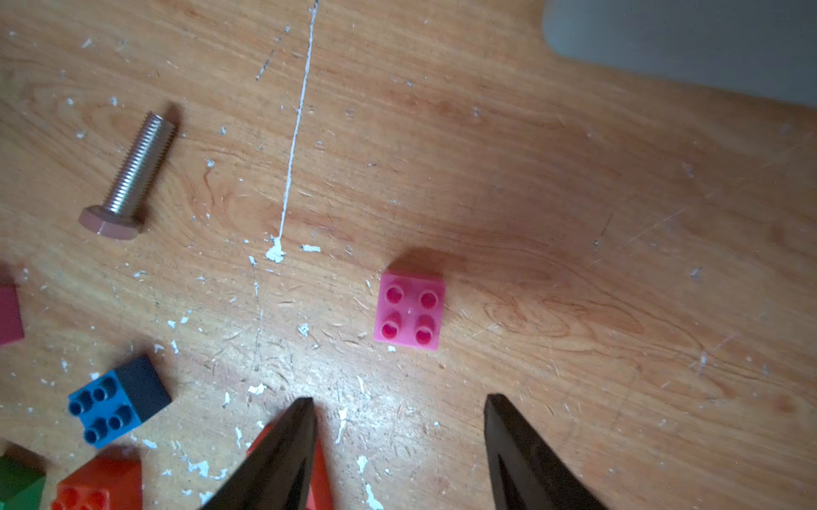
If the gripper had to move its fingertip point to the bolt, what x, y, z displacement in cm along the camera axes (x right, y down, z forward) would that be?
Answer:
(-15.0, -6.4, 5.3)
